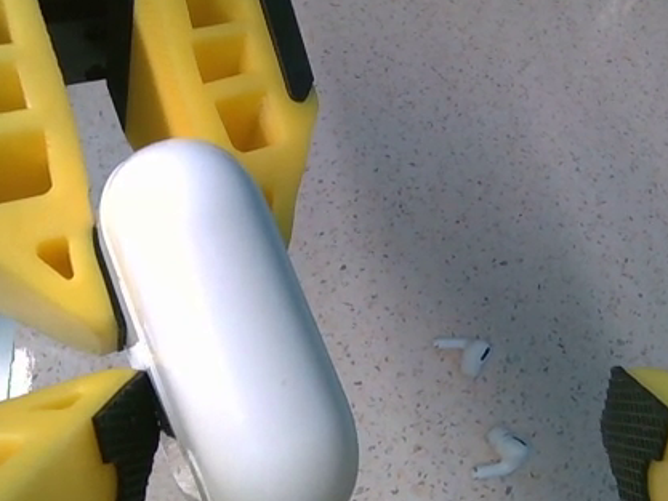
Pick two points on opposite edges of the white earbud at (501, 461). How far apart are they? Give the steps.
True size ≈ 2.4 cm
Edges: (496, 478), (512, 434)
Apparent size = √((512 - 496)² + (478 - 434)²) = 47 px
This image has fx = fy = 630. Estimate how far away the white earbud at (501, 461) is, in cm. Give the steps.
Depth = focal length × true size / apparent size = 630 × 2.4 / 47 = 32.2 cm
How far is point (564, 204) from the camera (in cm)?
44.7
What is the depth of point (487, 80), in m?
0.511
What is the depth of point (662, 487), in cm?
7.6
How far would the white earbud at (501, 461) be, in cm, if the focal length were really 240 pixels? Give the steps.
Depth = focal length × true size / apparent size = 240 × 2.4 / 47 = 12.3 cm
